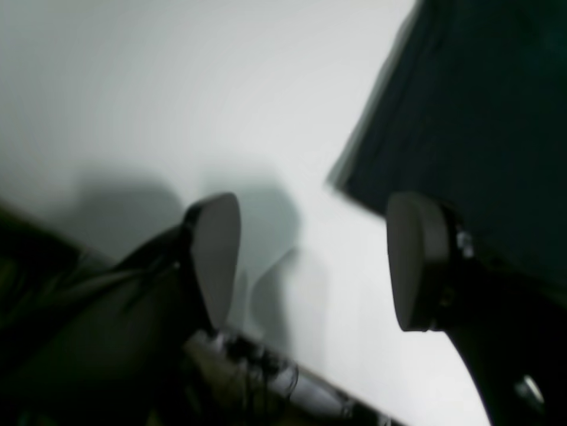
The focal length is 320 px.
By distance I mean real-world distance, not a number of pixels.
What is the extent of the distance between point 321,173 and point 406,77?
88 millimetres

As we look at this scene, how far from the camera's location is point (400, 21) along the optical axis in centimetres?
20.9

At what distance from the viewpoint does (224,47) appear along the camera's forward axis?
0.633 ft

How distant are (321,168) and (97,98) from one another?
4.88 inches

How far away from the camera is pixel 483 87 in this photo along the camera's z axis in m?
0.20

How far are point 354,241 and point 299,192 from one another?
1.58 inches

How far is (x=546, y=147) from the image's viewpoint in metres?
0.19

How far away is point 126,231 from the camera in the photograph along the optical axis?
6.53 inches

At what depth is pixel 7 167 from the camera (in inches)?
6.74

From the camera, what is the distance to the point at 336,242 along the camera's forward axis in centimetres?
16.9

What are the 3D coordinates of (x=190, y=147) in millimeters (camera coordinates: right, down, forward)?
(-49, -35, 177)

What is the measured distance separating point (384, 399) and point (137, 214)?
0.15 m

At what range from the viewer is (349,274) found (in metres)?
0.17

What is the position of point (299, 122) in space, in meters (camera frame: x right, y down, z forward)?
(0.010, -0.052, 0.185)

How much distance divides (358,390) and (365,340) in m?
0.02

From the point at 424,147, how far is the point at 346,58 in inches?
2.88

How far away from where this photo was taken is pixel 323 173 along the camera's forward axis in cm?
17.8

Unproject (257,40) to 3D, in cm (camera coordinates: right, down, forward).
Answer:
(-1.5, -10.3, 19.6)
